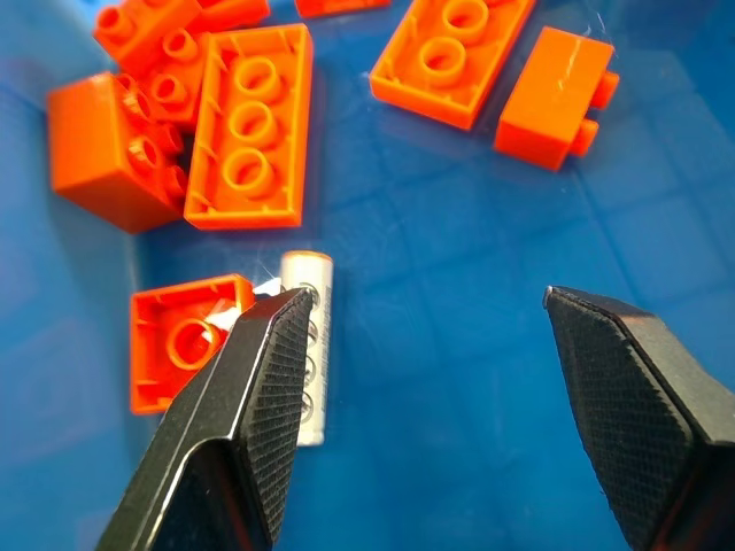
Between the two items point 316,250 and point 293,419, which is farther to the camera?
point 316,250

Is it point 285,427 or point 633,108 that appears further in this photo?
point 633,108

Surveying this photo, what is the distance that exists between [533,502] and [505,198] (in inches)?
3.08

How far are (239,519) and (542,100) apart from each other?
0.117 meters

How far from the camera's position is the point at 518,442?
0.361 feet

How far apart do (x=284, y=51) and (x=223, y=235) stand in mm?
59

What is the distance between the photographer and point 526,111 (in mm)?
118

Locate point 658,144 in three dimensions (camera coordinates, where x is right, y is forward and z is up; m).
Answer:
(0.084, 0.127, 0.037)

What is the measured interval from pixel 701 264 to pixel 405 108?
92 millimetres

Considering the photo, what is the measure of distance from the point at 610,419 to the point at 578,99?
0.271 ft

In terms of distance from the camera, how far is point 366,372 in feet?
0.392

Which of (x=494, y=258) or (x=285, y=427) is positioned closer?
(x=285, y=427)

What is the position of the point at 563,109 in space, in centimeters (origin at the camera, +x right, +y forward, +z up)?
(5.2, 11.7, 4.3)

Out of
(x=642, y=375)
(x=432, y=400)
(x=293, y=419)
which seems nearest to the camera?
(x=642, y=375)

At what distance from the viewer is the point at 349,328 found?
124 mm

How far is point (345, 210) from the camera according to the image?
13.2 cm

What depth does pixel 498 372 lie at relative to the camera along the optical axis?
11.5 centimetres

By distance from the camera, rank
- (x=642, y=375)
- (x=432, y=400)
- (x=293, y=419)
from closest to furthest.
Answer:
(x=642, y=375), (x=293, y=419), (x=432, y=400)

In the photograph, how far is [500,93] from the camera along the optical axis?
13.6 cm

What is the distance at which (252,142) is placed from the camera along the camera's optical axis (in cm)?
12.7

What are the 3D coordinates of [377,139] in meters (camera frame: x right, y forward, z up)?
(0.005, 0.138, 0.041)

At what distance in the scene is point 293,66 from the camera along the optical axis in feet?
0.442

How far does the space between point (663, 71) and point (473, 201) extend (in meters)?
0.070
